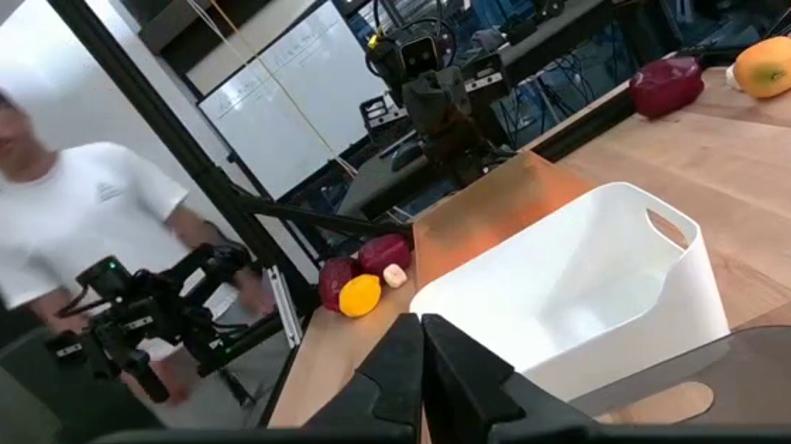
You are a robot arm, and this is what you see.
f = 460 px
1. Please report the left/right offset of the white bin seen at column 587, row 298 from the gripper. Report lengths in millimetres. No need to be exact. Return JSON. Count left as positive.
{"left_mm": -160}
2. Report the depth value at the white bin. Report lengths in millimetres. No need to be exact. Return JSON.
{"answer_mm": 390}
